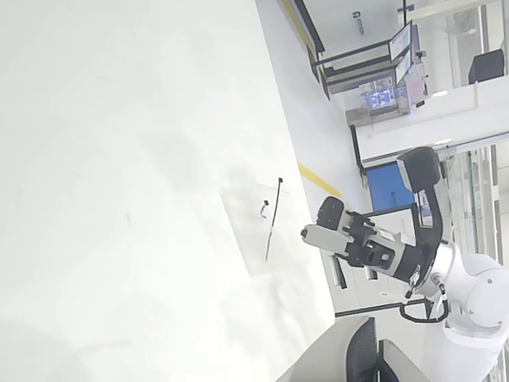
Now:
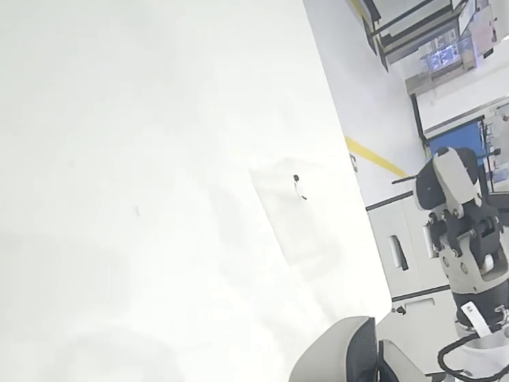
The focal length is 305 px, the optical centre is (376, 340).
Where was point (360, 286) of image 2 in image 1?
[311, 299]
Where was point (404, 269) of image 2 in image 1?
[343, 287]
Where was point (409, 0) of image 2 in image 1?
[352, 42]
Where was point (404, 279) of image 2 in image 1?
[343, 297]
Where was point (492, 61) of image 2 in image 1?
[423, 111]
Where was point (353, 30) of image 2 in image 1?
[297, 55]
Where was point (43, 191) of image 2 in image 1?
[57, 193]
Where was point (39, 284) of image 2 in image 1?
[52, 276]
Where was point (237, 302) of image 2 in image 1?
[209, 306]
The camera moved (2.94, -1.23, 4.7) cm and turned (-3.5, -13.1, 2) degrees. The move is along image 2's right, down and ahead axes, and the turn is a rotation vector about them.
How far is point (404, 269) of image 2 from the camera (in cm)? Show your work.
In image 1: (343, 287)
Lens distortion: small
Without the rotation = (343, 287) rotated by (3.5, 13.1, -2) degrees = (411, 267)
Parallax in x = 411 - 404 = 7 px, too small to triangulate
Estimated depth ≈ 117.7 cm
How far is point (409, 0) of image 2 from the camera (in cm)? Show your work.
In image 1: (352, 42)
Lens distortion: too large to triangulate
Estimated depth ≈ 259.7 cm
